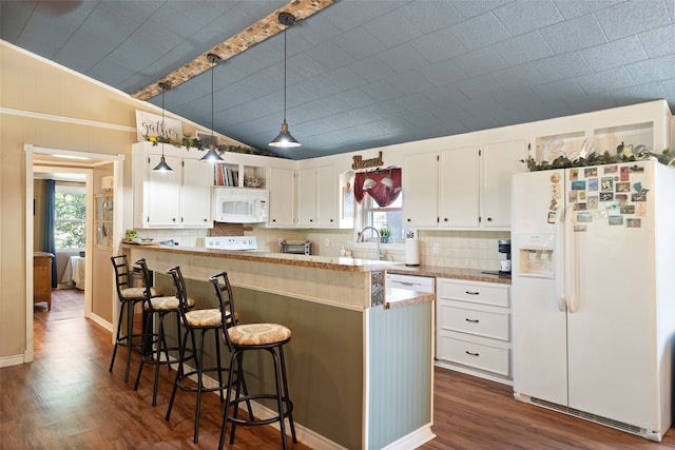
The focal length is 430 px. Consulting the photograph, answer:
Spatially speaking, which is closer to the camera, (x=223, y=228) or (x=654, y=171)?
(x=654, y=171)

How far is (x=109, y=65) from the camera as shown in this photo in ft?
13.8

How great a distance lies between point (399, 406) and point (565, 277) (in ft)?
4.76

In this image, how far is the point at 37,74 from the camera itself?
4242mm

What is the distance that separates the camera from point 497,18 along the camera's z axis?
8.66 feet

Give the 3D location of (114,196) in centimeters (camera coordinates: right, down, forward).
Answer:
(-250, -32, 477)

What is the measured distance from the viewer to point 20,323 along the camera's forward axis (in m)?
4.14

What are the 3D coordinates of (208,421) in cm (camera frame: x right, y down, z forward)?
(-87, 131, 285)

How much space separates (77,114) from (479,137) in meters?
4.11

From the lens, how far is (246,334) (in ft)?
7.54

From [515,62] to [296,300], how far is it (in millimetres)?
2234

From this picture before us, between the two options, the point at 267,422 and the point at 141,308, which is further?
the point at 141,308

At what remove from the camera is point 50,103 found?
14.1 ft

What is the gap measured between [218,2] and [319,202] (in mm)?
2984

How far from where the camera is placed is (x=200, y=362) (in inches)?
105

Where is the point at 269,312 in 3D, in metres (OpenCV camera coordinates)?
(-0.46, 0.59, 2.87)

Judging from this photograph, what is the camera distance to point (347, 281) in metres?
2.37

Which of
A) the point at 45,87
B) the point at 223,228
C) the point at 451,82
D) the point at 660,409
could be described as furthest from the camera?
the point at 223,228

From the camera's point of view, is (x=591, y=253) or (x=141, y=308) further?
(x=141, y=308)

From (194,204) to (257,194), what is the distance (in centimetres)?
82

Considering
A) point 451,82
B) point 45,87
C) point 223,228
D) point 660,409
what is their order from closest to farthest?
point 660,409
point 451,82
point 45,87
point 223,228

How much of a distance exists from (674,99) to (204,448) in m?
3.94

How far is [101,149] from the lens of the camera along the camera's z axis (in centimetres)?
462
